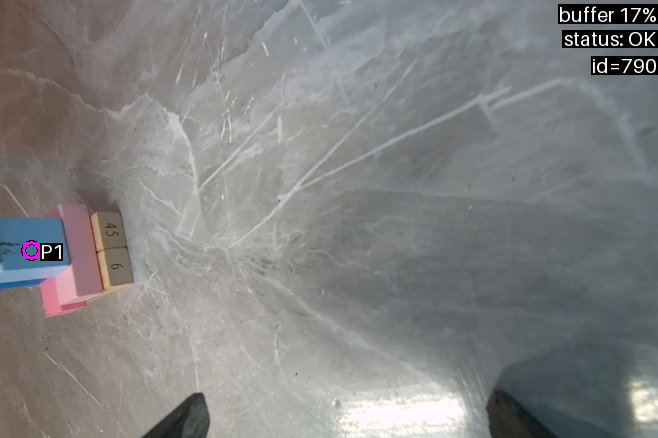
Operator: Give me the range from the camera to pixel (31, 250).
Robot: 16.9 centimetres
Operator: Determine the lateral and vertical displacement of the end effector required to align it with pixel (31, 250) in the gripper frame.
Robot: Left: 18.6 centimetres; up: 0.9 centimetres
